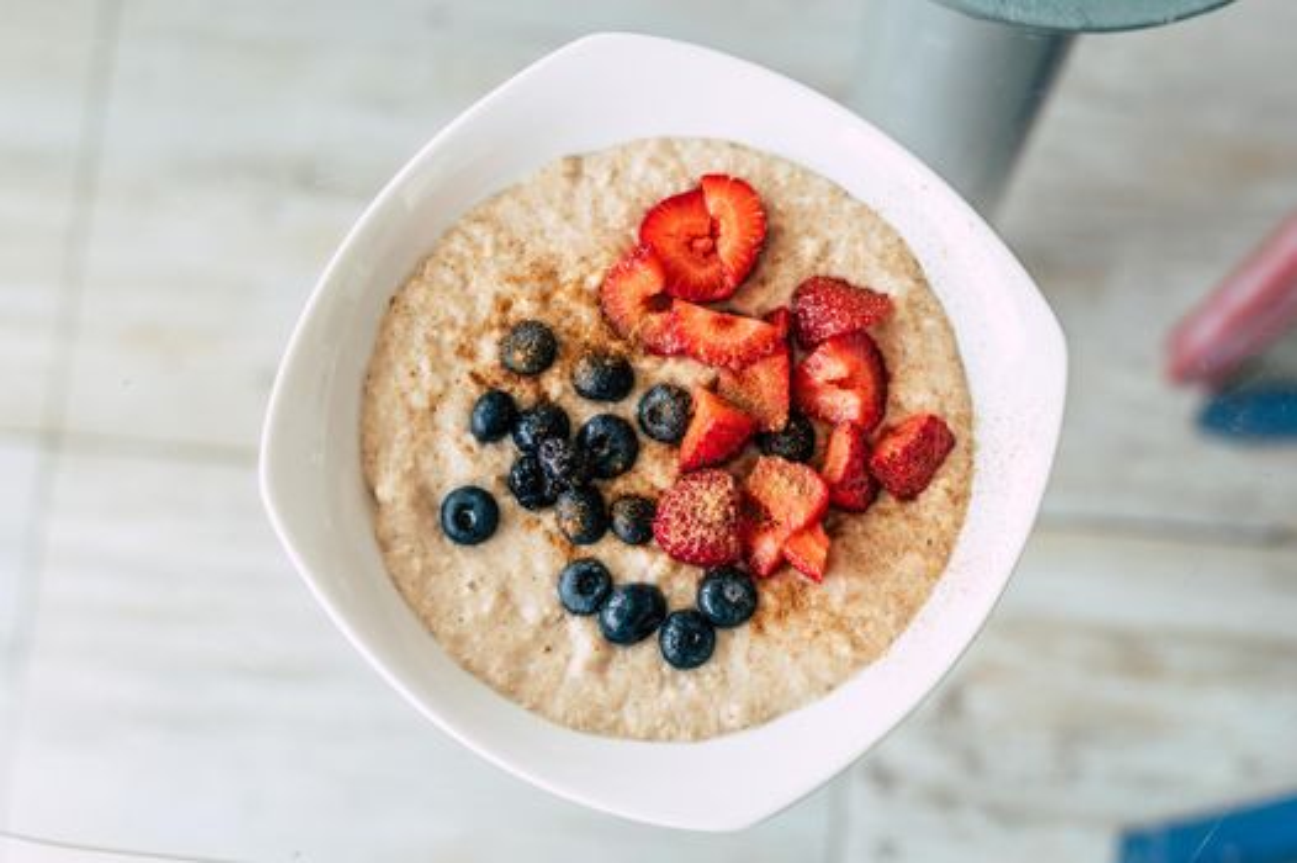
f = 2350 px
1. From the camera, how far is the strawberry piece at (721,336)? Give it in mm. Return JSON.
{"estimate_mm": 530}
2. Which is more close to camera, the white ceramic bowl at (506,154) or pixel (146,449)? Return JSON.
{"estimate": "white ceramic bowl at (506,154)"}
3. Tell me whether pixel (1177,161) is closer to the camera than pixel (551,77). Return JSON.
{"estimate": false}
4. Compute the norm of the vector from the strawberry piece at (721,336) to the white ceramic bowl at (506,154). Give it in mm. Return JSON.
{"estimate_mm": 67}
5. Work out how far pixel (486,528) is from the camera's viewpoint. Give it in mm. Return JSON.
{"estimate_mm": 531}
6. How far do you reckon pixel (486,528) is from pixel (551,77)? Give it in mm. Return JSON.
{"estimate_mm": 104}
